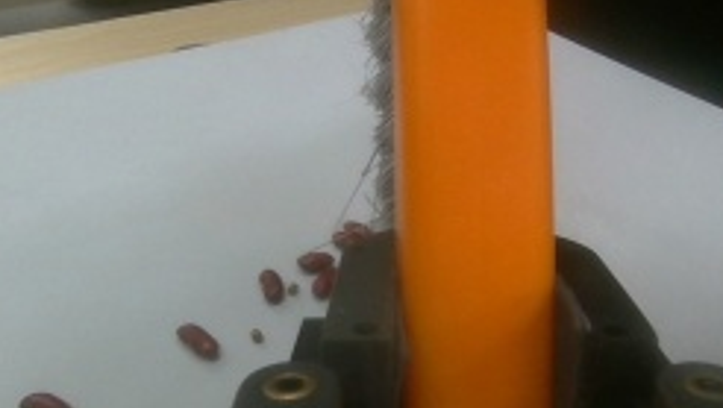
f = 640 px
> farther from camera: the brush at (x=471, y=259) or the spot at (x=189, y=341)? Tell me briefly.
The spot at (x=189, y=341) is further.
> What's the depth to the spot at (x=595, y=394)? Tell me briefly.
7.4 cm.
